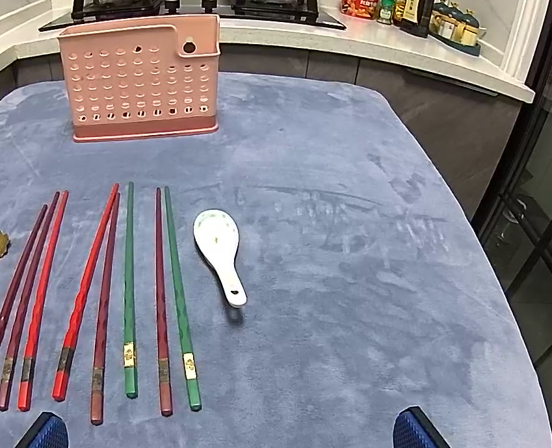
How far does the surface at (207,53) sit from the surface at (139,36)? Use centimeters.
Estimated: 8.1 centimeters.
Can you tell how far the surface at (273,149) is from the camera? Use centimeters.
Maybe 48.7 centimeters.
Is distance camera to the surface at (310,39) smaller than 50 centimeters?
No.
